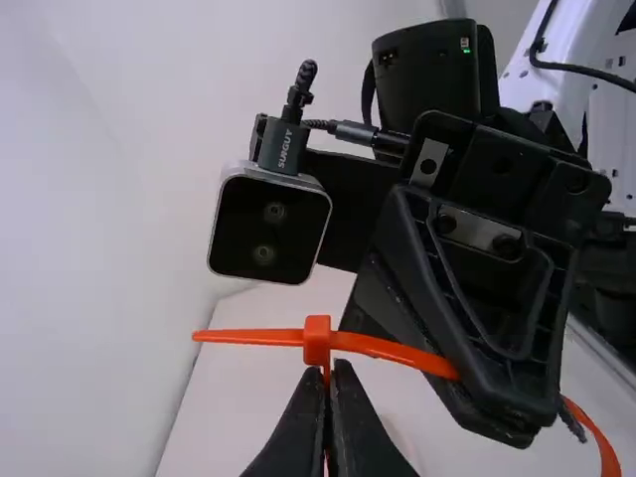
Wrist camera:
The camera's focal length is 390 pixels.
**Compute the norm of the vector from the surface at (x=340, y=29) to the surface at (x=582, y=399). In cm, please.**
79.9 centimetres

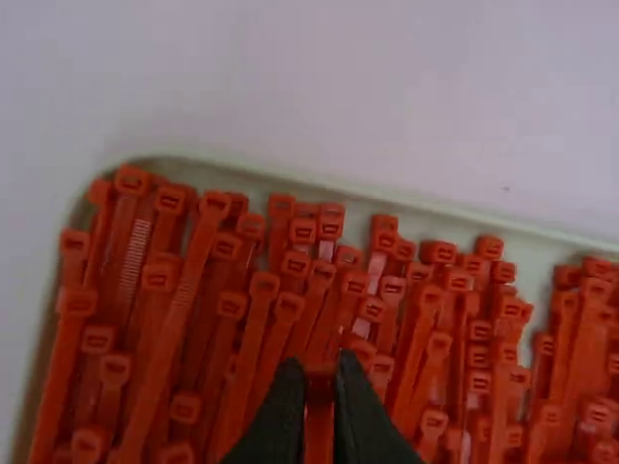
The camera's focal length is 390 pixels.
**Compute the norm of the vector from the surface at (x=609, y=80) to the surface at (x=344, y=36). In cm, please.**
12.6 centimetres

